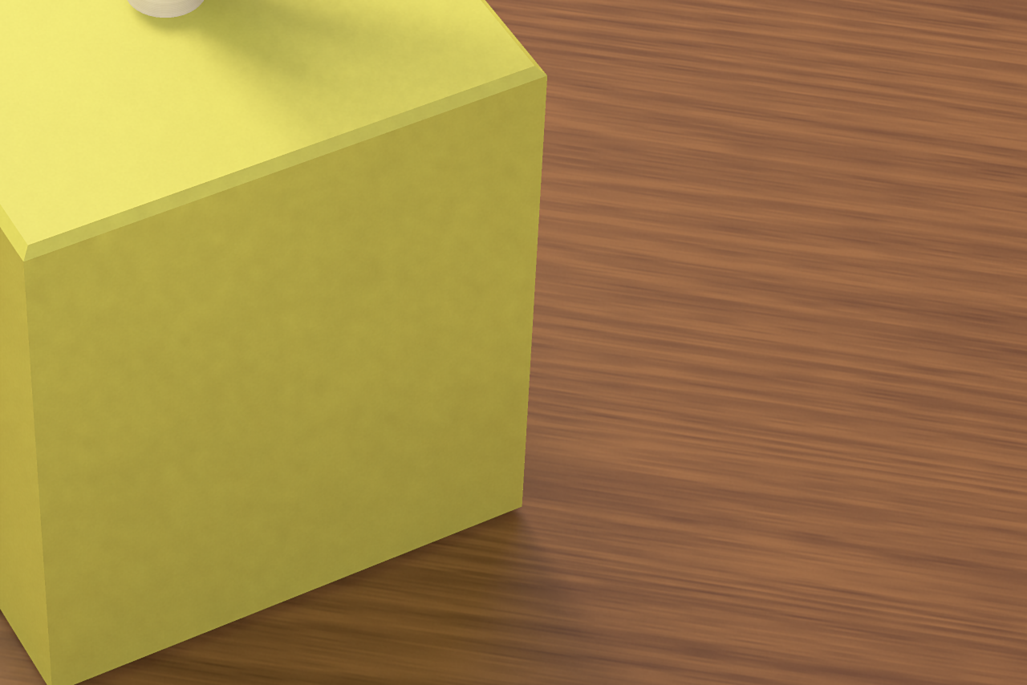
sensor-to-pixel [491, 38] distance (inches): 34.5
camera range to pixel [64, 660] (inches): 36.2
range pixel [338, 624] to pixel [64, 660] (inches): 2.6
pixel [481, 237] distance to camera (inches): 35.3
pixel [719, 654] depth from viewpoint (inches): 37.1
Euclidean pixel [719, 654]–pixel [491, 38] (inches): 6.3
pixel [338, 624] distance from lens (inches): 37.2
